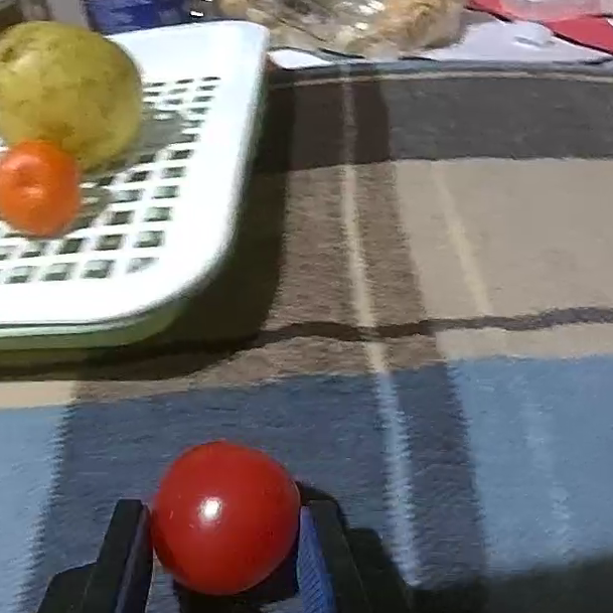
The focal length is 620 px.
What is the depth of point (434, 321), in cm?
18.0
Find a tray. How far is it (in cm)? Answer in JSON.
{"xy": [135, 287], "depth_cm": 16.1}
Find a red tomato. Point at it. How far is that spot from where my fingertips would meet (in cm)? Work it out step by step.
Where the fingertips would meet: pixel (221, 531), depth ≈ 12.9 cm
Red tomato: pixel (224, 516), depth ≈ 11.3 cm
Forward = object depth - fingertip depth = 11.3 - 12.9 = -1.6 cm
Right of the fingertips ≈ 0.0 cm
Down from the fingertips ≈ -0.7 cm
Distance = √(forward² + right² + down²) = √((-1.6)² + 0.0² + (-0.7)²) = 1.7 cm
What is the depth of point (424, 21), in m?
0.328
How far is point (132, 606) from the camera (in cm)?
9.0
